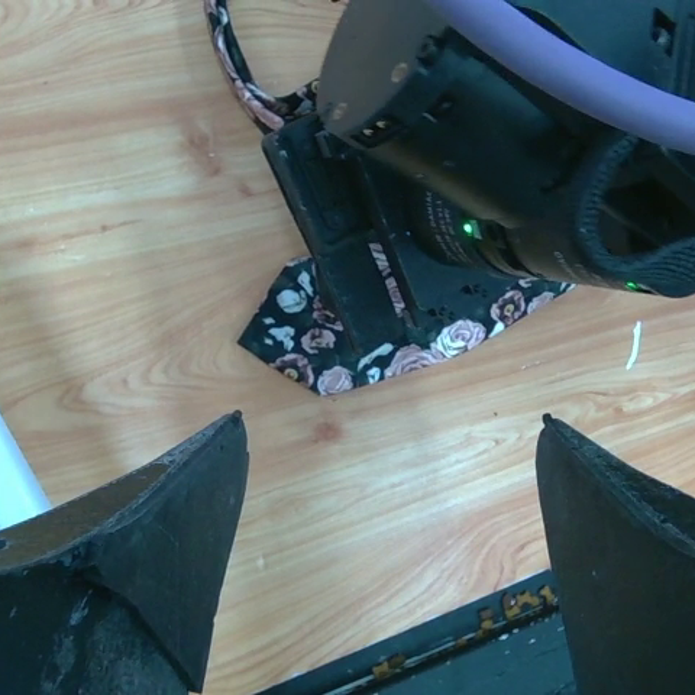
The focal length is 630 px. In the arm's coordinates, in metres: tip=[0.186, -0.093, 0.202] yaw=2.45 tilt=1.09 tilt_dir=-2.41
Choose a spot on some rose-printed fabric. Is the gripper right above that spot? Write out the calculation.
Rose-printed fabric: at (294, 332)
Where the gripper would land: (292, 446)
Error right in the image ~ -0.003 m
Error up in the image ~ 0.060 m
Image right, in the arm's axes = (cos(yaw), sin(yaw)) = (cos(2.45), sin(2.45)) = (-0.770, 0.638)
Image up, in the arm's axes = (-sin(yaw), cos(yaw)) = (-0.638, -0.770)
Move = error right * image right + error up * image up = -0.003 * (-0.770, 0.638) + 0.060 * (-0.638, -0.770) = (-0.036, -0.048) m
New position = tip + move = (0.186, -0.093) + (-0.036, -0.048) = (0.150, -0.141) m
Distance to move = sqrt((-0.036)**2 + (-0.048)**2) = 0.060 m
Lined up (within 0.02 m)? 0.060 >= 0.02, so no
